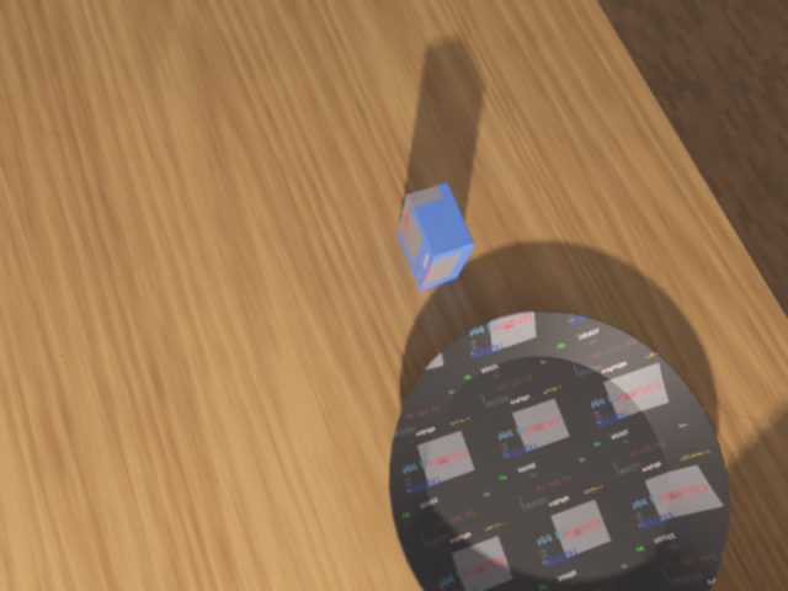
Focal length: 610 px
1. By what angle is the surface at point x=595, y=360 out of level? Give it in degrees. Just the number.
44
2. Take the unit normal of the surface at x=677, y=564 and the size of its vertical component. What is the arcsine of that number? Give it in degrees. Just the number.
46
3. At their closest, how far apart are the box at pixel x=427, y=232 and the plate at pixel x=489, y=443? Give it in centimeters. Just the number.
4.2
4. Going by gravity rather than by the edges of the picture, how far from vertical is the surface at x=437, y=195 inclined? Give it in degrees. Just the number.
90
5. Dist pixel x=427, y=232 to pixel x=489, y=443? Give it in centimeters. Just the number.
14.8
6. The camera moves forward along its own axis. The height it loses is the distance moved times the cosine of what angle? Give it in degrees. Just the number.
17
